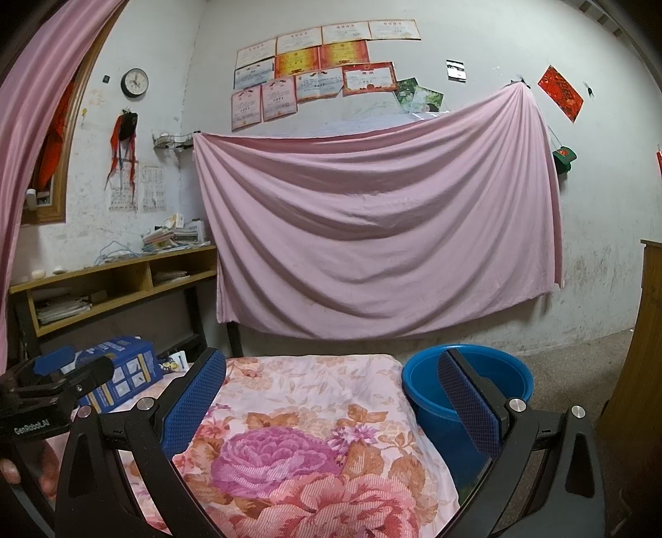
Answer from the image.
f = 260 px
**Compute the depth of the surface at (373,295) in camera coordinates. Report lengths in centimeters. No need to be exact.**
Maybe 112 centimeters.

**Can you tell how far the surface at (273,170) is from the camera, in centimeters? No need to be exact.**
The depth is 114 centimeters.

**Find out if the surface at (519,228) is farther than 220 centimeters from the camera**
no

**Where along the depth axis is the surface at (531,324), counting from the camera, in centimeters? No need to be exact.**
Its depth is about 104 centimeters.

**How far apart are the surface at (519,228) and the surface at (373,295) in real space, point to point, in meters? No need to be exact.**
I'd say 0.78 meters.

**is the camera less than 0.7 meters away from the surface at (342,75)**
no

